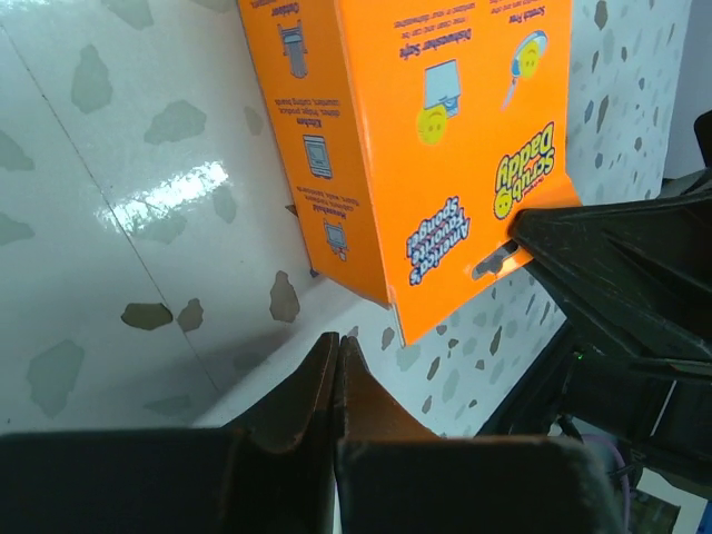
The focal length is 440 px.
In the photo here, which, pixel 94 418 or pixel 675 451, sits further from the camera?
pixel 675 451

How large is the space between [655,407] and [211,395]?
0.320m

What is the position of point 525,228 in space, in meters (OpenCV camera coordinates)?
(0.061, -0.016, 0.163)

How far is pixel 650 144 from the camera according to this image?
16.30 inches

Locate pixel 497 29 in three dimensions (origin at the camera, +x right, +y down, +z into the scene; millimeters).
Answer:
(39, -70, 125)

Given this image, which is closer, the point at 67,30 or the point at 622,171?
the point at 67,30

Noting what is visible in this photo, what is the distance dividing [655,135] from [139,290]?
479 mm

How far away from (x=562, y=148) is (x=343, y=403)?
5.61 inches

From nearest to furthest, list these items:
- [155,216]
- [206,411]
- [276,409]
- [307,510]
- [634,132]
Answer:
1. [307,510]
2. [276,409]
3. [155,216]
4. [206,411]
5. [634,132]

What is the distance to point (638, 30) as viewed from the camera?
1.040ft

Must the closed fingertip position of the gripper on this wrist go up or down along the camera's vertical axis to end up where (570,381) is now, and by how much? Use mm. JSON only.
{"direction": "down", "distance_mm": 66}

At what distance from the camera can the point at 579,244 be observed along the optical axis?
0.539ft

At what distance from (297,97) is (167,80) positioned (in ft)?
0.108

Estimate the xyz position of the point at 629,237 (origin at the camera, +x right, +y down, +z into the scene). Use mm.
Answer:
(102, -13, 166)

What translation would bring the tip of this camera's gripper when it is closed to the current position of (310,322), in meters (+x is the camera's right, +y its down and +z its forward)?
(-0.012, -0.005, 0.018)

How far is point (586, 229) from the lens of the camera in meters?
0.166

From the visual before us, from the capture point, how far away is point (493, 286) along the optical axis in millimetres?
264

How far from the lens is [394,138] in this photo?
4.36 inches

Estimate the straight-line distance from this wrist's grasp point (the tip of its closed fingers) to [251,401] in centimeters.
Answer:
4.0

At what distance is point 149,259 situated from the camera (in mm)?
118

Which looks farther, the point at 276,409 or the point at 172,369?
the point at 172,369

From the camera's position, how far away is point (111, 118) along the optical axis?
10.3 cm

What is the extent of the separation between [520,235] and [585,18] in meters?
0.182

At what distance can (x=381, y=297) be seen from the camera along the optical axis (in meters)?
0.131

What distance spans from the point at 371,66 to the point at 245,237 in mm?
65

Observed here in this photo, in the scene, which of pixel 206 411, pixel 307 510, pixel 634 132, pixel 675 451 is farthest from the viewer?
pixel 634 132

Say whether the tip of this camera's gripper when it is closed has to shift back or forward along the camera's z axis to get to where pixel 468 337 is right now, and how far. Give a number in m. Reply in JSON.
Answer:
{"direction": "forward", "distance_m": 0.110}
